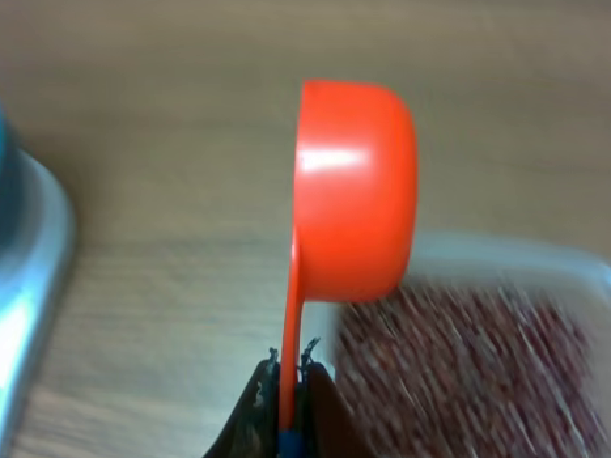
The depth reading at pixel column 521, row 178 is 302 mm.
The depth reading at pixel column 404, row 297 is 238 mm.
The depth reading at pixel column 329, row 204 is 96 mm.
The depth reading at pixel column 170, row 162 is 325 mm.
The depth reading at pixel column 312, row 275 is 101 mm.
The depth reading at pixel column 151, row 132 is 338 mm.
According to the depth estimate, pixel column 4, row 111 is 356 mm from the camera.
